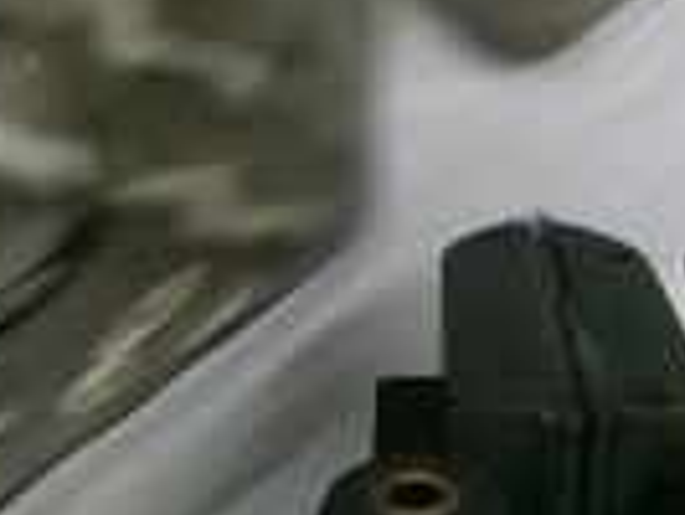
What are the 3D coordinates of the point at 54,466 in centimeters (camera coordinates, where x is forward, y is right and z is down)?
(12.0, -3.0, 2.2)

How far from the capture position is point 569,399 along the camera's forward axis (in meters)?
0.076

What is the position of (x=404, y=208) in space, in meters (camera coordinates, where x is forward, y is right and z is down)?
(0.135, 0.008, -0.006)

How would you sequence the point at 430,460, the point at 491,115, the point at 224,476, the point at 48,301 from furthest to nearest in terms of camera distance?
the point at 491,115 → the point at 224,476 → the point at 48,301 → the point at 430,460

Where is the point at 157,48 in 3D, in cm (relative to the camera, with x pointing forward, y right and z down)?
(8.6, -1.4, -1.6)

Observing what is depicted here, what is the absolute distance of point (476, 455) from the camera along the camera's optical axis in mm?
76

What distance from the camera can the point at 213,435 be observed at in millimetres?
122

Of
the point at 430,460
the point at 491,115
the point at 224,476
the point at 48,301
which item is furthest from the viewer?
the point at 491,115

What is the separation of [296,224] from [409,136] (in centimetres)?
2.7

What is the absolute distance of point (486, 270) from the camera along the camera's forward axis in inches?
3.72

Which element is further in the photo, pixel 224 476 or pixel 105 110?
pixel 224 476

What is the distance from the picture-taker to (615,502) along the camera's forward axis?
75 millimetres

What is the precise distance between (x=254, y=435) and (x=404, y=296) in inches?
0.92

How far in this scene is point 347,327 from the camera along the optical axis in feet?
0.419

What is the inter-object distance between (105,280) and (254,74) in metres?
0.023

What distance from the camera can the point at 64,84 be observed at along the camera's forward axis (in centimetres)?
8.2

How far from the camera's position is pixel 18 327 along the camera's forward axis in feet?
0.324

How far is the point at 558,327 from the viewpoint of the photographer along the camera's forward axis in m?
0.085

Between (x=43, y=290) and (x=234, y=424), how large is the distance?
3.3cm

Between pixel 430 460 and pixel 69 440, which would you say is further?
pixel 69 440

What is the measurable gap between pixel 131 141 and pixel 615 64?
7.5cm

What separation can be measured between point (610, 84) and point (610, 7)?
0.036 feet

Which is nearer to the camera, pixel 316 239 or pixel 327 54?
pixel 327 54
